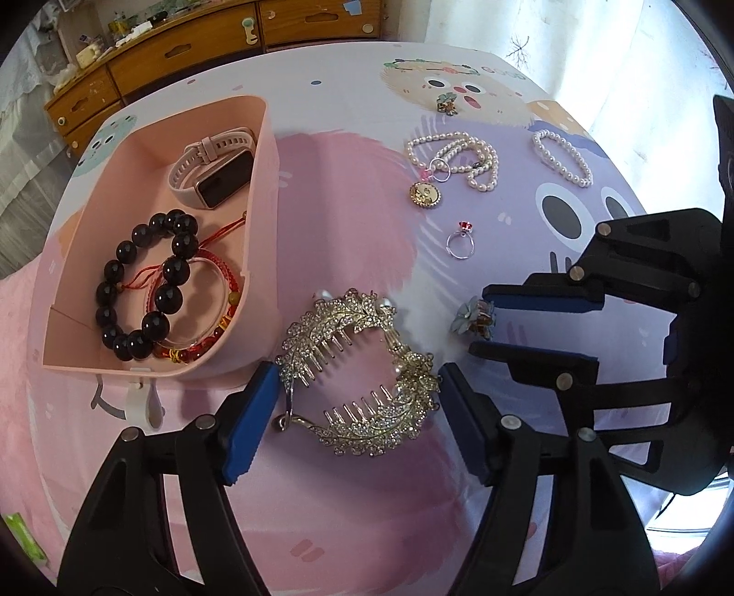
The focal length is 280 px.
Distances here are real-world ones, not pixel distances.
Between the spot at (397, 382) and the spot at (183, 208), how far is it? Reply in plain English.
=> Taking depth into account, the spot at (183, 208) and the spot at (397, 382) are 6.8 in apart.
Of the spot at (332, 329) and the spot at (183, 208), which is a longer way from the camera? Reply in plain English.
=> Comparing the spot at (183, 208) and the spot at (332, 329), the more distant object is the spot at (183, 208).
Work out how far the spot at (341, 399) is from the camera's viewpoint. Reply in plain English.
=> In this image, the depth of the spot at (341, 399) is roughly 4.7 in.
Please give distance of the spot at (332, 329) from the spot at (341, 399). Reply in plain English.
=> The direct distance between the spot at (332, 329) and the spot at (341, 399) works out to 1.3 in.
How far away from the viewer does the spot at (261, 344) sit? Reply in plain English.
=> The range from the camera to the spot at (261, 344) is 4.3 in.
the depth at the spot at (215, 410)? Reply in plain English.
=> The camera is separated from the spot at (215, 410) by 4.6 in.
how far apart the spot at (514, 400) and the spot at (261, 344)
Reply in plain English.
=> The straight-line distance between the spot at (514, 400) and the spot at (261, 344) is 5.0 in.
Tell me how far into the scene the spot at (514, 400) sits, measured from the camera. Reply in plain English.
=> Looking through the camera, the spot at (514, 400) is about 4.8 in away.
